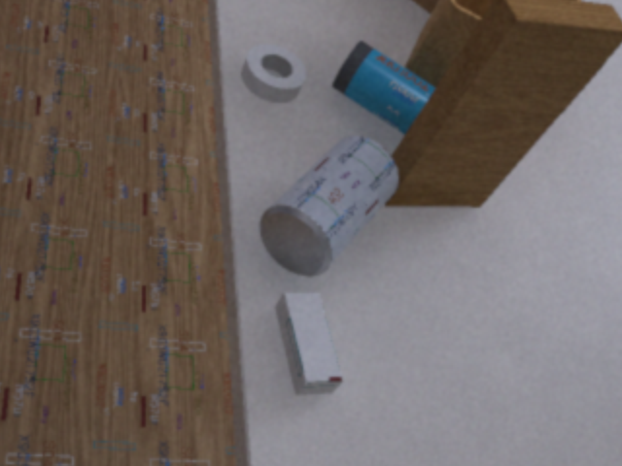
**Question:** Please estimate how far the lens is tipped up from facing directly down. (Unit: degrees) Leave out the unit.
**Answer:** 43

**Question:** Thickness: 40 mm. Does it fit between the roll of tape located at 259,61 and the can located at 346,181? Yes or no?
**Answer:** Yes.

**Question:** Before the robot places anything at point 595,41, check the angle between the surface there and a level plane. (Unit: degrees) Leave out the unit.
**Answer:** 90

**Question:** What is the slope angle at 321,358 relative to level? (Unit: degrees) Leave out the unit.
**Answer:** 0

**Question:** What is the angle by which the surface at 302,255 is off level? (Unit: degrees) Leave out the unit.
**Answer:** 90

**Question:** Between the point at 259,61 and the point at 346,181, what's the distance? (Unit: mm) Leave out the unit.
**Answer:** 190

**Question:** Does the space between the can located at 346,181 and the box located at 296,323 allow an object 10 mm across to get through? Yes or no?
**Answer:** Yes.

